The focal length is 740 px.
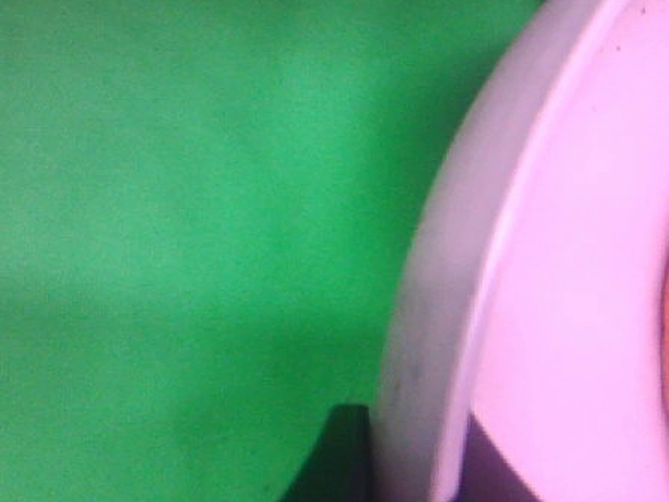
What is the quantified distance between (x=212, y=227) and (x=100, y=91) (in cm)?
3.9

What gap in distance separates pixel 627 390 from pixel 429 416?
0.075 m

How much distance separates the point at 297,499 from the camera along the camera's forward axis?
0.086 meters

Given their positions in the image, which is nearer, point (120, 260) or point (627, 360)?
point (627, 360)

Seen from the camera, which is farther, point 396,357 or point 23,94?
point 23,94

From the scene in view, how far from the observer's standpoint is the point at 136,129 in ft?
0.559

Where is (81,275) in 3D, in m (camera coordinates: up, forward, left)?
(-0.005, 0.169, 0.056)

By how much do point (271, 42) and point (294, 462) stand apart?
0.355 feet

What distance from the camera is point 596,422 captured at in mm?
140

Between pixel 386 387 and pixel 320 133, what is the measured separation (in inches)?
4.15

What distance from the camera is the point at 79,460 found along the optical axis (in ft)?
0.573

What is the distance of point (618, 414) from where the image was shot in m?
0.143

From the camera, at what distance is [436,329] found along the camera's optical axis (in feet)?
0.288

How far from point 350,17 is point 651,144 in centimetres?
8.5

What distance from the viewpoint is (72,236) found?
168mm

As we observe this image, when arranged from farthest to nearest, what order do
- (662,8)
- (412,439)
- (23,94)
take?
1. (23,94)
2. (662,8)
3. (412,439)

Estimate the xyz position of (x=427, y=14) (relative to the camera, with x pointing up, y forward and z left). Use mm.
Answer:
(63, 198, -25)

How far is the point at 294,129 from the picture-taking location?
0.187 m

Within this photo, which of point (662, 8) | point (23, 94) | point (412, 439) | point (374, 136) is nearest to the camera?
point (412, 439)

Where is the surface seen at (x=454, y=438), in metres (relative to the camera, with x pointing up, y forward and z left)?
(-0.021, 0.084, -0.014)

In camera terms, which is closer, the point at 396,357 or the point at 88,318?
the point at 396,357

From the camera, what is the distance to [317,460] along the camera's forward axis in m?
0.096
